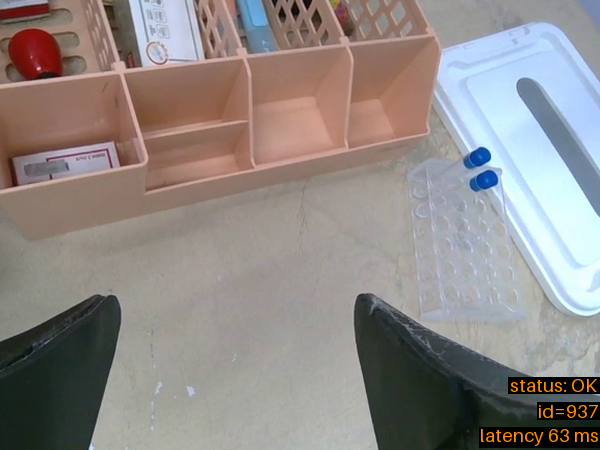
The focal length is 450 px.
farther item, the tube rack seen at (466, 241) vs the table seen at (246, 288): the tube rack
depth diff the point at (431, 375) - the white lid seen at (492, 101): -37.9 cm
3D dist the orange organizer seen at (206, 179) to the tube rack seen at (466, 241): 24.7 cm
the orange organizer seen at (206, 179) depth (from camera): 30.5 cm
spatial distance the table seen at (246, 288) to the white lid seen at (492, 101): 31.7 cm
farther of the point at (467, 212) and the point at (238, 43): the point at (467, 212)
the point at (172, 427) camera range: 28.7 cm
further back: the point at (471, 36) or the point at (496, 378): the point at (471, 36)
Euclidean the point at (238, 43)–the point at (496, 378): 26.6 cm
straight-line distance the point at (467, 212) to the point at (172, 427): 31.4 cm
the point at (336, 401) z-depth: 33.2 cm
